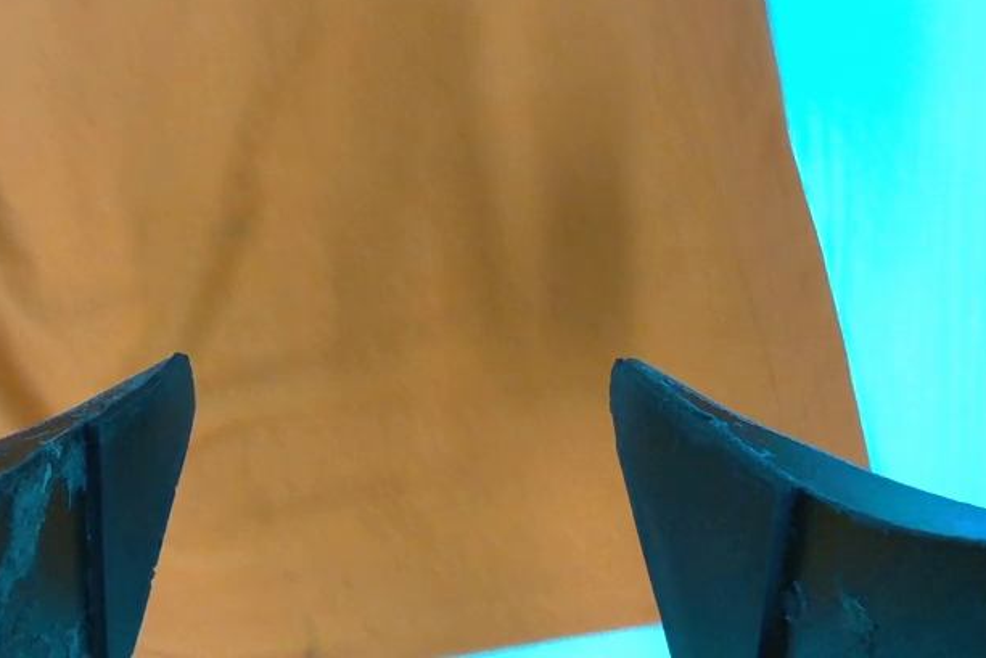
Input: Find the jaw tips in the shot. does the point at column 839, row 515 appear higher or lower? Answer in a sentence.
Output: The point at column 839, row 515 is lower in the shot.
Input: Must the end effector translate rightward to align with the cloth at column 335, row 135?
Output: No.
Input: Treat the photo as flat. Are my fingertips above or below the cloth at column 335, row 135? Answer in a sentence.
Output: The fingertips appear below the cloth at column 335, row 135 in the photo.
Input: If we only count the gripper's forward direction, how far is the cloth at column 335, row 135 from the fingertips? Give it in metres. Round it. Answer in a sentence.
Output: Projected onto the approach axis, the distance from the fingertips to the cloth at column 335, row 135 comes to 0.09 metres.
